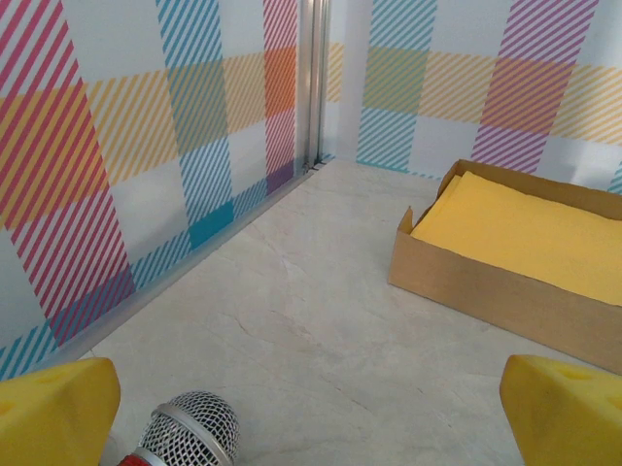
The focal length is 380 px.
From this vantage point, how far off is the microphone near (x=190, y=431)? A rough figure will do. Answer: 17 centimeters.
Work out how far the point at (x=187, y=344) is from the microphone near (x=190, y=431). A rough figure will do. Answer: 11 centimeters.
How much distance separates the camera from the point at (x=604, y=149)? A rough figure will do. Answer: 48 centimeters.
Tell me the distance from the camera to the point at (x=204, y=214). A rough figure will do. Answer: 47 centimeters.
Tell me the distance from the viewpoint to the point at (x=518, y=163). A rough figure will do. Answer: 53 centimeters.
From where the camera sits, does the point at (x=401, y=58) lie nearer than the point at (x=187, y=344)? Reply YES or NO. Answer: NO.
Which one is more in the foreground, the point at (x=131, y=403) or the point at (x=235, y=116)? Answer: The point at (x=131, y=403).
